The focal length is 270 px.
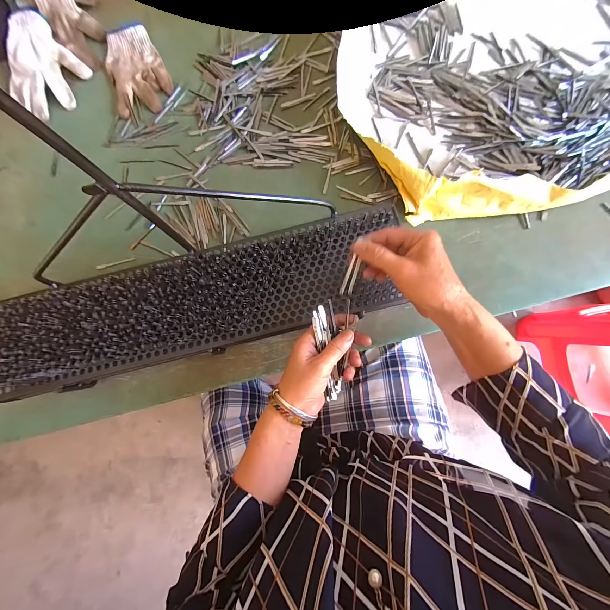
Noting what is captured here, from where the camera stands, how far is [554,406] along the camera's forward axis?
0.26 m

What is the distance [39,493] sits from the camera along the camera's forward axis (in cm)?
106.2

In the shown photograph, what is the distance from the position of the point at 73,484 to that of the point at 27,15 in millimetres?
1413

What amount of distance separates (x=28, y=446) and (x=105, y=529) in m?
0.42

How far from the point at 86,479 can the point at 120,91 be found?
132.2 centimetres

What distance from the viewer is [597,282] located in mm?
426

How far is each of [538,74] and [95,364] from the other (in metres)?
0.87

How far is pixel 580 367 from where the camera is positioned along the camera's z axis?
39.83 inches

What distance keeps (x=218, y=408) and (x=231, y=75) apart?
0.63m

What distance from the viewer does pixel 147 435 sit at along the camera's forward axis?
1.05 metres

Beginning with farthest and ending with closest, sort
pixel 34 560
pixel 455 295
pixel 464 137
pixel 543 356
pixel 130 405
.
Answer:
pixel 34 560 > pixel 543 356 > pixel 464 137 > pixel 130 405 > pixel 455 295

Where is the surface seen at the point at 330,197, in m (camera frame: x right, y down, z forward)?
(0.044, -0.186, 0.466)

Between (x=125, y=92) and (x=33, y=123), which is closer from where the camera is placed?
(x=33, y=123)

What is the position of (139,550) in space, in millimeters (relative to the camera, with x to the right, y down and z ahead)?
(-633, 940, 1033)

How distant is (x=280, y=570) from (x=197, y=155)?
0.58 meters

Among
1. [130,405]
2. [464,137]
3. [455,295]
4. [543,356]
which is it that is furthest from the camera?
[543,356]

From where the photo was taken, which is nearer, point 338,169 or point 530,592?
point 530,592

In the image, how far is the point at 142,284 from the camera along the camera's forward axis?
0.37m

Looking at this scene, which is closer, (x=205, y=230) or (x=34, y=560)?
(x=205, y=230)

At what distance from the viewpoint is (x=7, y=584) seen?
41.66 inches

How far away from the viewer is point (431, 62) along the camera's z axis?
495 mm

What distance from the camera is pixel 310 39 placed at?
1.687 ft

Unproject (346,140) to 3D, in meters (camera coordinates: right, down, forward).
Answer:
(0.074, -0.294, 0.481)
